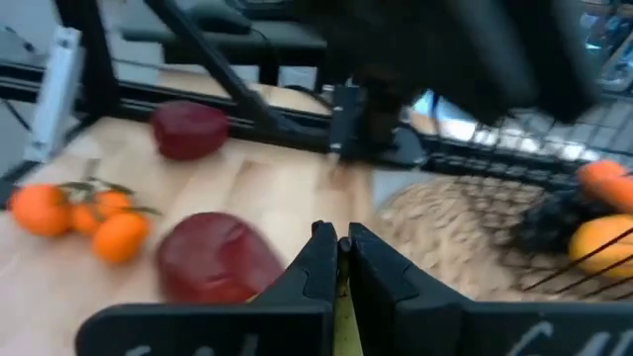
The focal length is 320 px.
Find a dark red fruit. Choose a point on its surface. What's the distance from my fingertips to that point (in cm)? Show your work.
Where the fingertips would meet: pixel (345, 234), depth ~ 10.9 cm
Dark red fruit: pixel (219, 262), depth ~ 19.6 cm
Ahead = object depth - fingertip depth = 19.6 - 10.9 = 8.7 cm
Right of the fingertips ~ -6.9 cm
Down from the fingertips ~ 3.2 cm
Straight-line distance = sqrt(ahead**2 + right**2 + down**2) = sqrt(8.7**2 + (-6.9)**2 + 3.2**2) = 11.6 cm
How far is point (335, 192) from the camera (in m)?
0.370
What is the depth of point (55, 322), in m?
0.220
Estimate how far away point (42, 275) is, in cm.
24.4
